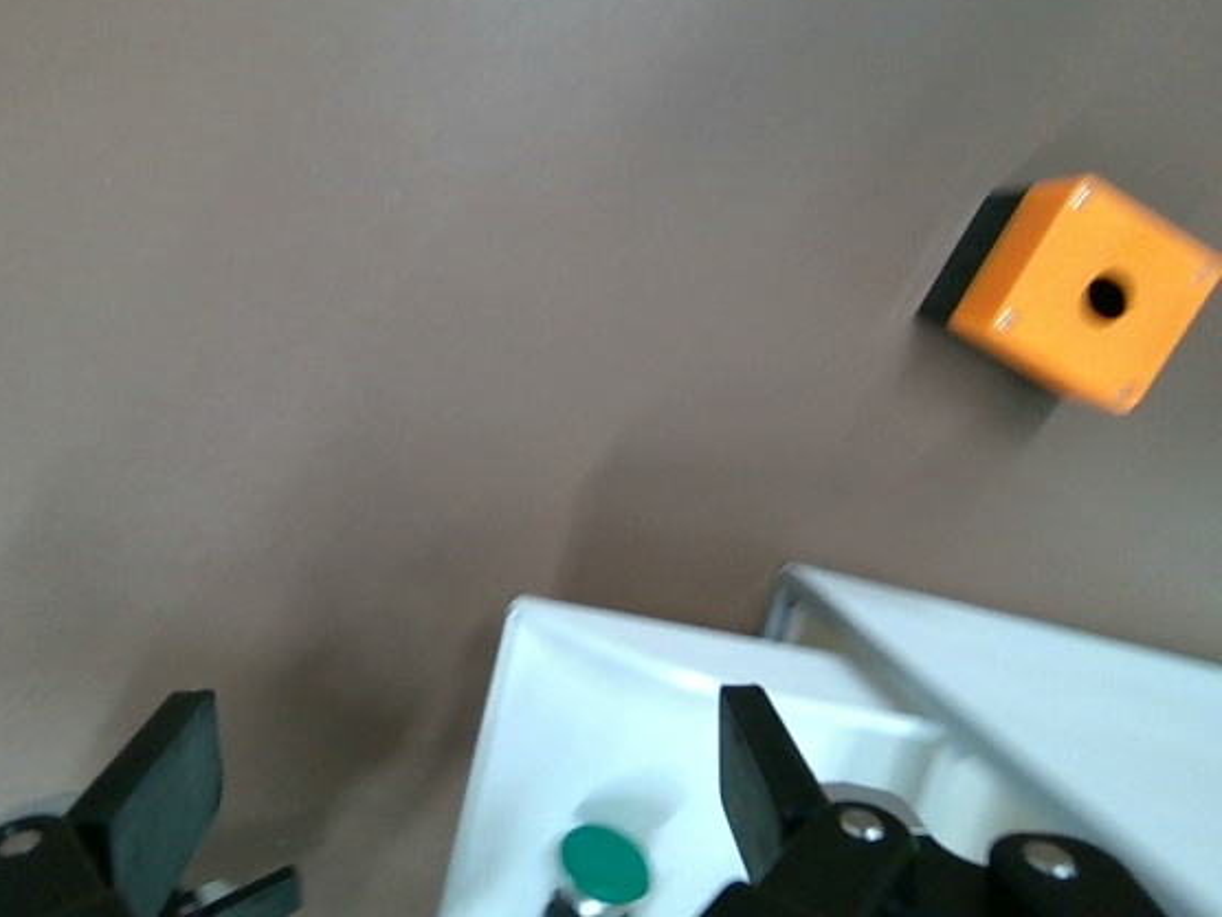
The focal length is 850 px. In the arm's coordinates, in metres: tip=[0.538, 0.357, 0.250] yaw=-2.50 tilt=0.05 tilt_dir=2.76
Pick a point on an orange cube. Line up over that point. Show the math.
Orange cube: pixel (1080, 289)
Spot straight below the gripper: (482, 433)
Error right in the image ≈ 0.254 m
Error up in the image ≈ 0.069 m
Image right, in the arm's axes = (cos(yaw), sin(yaw)) = (cos(-2.50), sin(-2.50)) = (-0.801, -0.598)
Image up, in the arm's axes = (-sin(yaw), cos(yaw)) = (0.598, -0.801)
Move = error right × image right + error up × image up = 0.254 × (-0.801, -0.598) + 0.069 × (0.598, -0.801) = (-0.162, -0.207) m
Goal = tip + move = (0.538, 0.357) + (-0.162, -0.207) = (0.376, 0.150) m
Distance to move = √((-0.162)² + (-0.207)²) = 0.263 m
Lined up already (within 0.02 m)? 0.263 ≥ 0.02, so no
